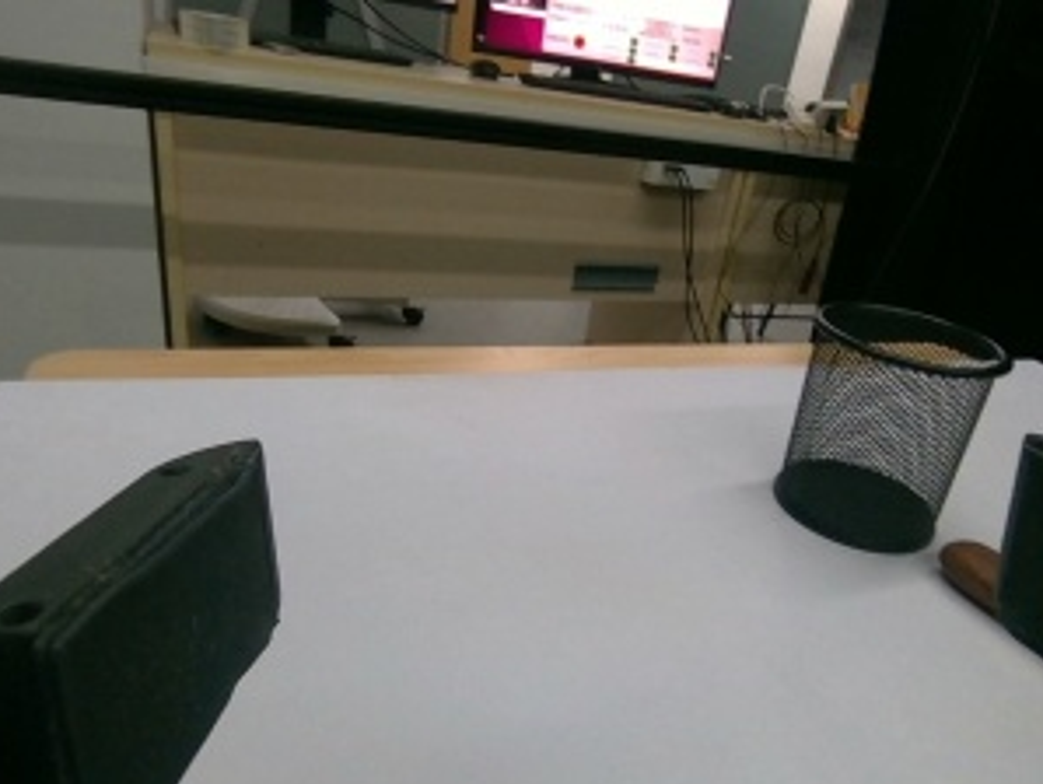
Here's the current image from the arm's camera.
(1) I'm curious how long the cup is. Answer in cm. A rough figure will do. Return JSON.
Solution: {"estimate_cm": 12}
